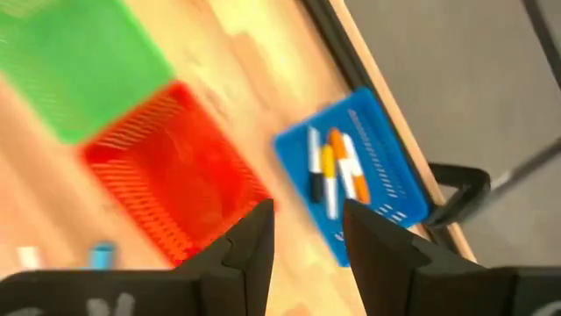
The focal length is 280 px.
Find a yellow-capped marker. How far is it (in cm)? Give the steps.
Location: (328, 156)
Edge pixels: (327, 145), (333, 218)
Span in pixels = sqrt((333 - 327)**2 + (218 - 145)**2) = 73 px
Real span ~ 8.6 cm
Distance from the camera = focal length * real span / span in pixels = 280 * 8.6 / 73 = 33.0 cm
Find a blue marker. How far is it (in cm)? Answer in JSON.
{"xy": [102, 254], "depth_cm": 28.6}
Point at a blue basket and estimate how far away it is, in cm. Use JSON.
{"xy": [355, 115], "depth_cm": 32.9}
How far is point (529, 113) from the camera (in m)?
1.38
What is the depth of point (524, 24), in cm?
134.6
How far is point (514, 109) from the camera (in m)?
1.37
